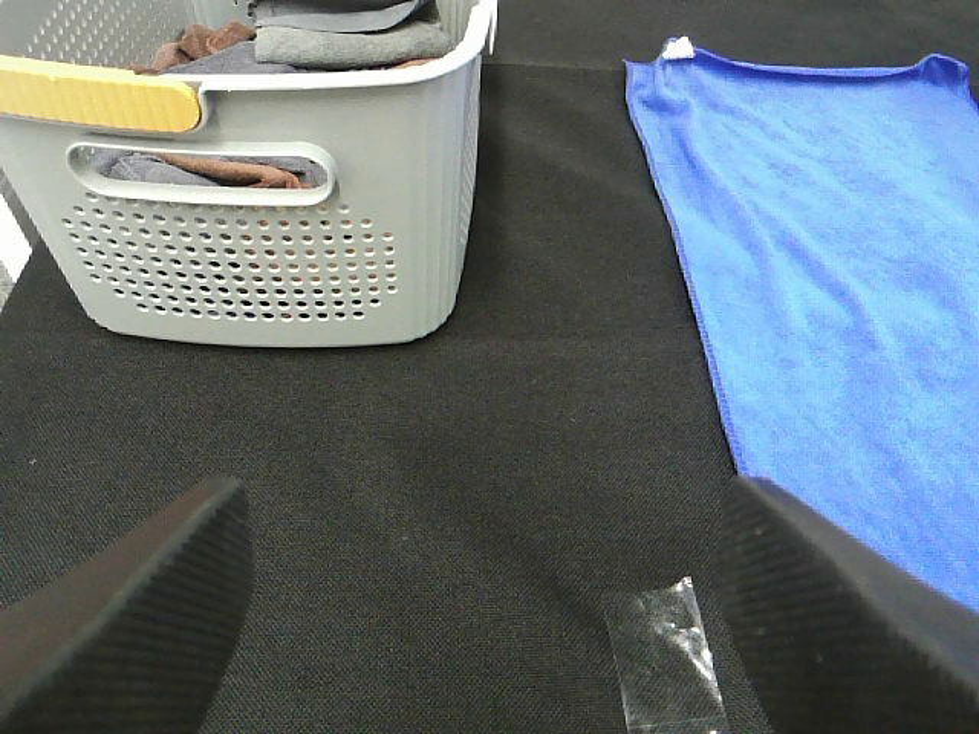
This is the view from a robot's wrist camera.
[INFO] the cream-white plastic bin seen at 352,260 L/R: left
[INFO] the cream-white plastic bin seen at 352,260 depth (from camera): 0.40 metres
